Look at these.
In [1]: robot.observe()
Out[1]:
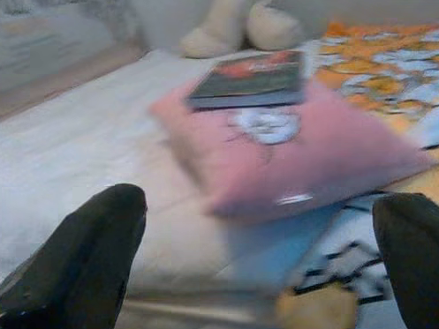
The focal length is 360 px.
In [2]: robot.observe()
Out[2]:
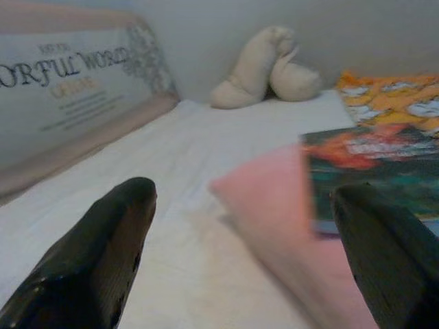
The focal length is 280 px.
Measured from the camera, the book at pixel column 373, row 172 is 26.3 cm away.
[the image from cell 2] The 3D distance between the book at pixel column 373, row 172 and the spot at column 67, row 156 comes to 88.9 cm.
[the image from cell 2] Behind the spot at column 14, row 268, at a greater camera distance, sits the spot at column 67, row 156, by 44.5 cm.
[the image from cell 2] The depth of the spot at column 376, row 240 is 7.4 cm.
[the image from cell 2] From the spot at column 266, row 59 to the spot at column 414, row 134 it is 90.5 cm.
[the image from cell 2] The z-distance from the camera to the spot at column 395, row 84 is 107.1 cm.
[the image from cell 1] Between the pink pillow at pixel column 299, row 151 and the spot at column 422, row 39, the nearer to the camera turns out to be the pink pillow at pixel column 299, row 151.
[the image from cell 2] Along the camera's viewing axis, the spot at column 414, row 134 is 31.8 cm out.
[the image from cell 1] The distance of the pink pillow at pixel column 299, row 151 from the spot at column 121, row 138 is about 46.7 cm.
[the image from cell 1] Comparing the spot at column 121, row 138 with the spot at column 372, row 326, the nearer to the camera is the spot at column 372, row 326.
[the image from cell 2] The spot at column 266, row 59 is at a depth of 113.2 cm.
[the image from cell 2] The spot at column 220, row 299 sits 32.7 cm from the camera.
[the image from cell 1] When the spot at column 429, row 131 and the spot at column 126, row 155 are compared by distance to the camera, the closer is the spot at column 429, row 131.
